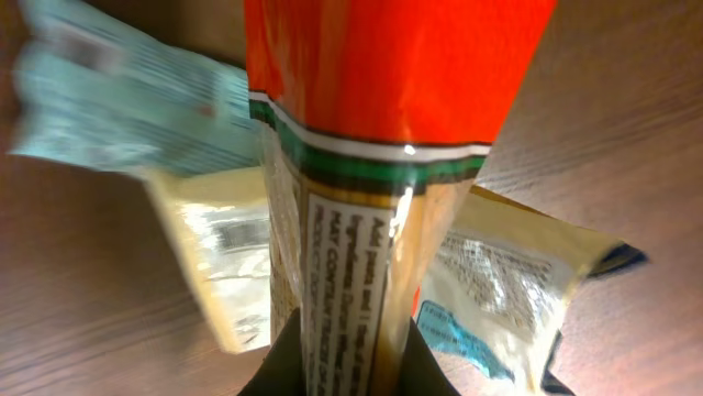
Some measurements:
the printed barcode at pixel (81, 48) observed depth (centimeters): 15.6
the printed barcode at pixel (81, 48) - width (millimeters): 15
